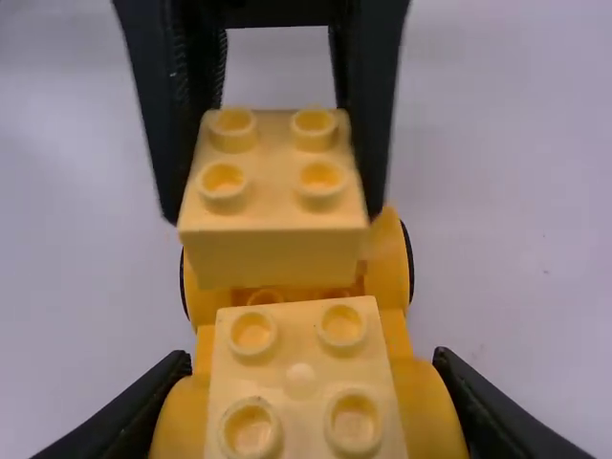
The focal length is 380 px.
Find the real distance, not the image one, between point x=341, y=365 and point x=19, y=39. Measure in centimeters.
That's roughly 30.7 cm.
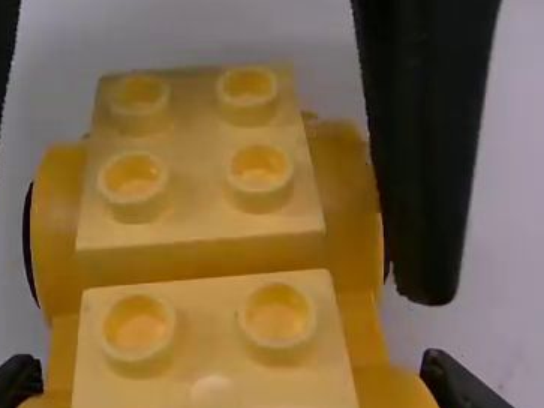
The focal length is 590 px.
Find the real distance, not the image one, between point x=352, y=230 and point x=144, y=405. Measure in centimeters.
That's roughly 4.1 cm.
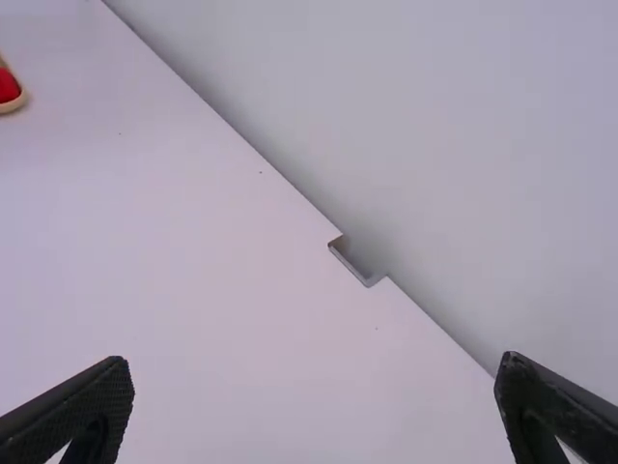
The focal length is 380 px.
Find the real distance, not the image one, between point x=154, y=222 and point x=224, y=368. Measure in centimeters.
That's roughly 16.1 cm.
